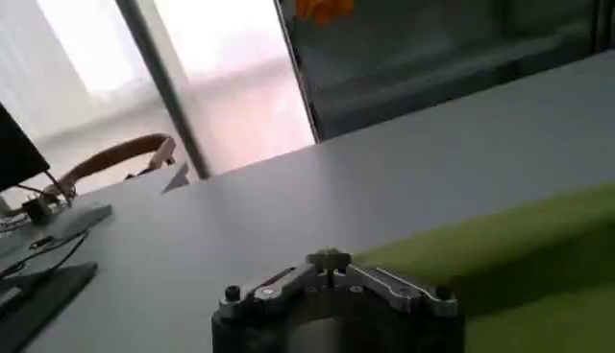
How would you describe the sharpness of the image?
Soft and somewhat blurry
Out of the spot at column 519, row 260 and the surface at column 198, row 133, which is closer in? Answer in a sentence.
From the camera's viewpoint, the closer of the spot at column 519, row 260 and the surface at column 198, row 133 is the spot at column 519, row 260.
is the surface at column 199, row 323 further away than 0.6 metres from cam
No.
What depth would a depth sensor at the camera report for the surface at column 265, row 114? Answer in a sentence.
From the viewpoint of this photo, the surface at column 265, row 114 is 1.709 metres away.
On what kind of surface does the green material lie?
A plain, light grey tabletop
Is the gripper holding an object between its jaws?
No, the gripper's jaws are not holding anything.
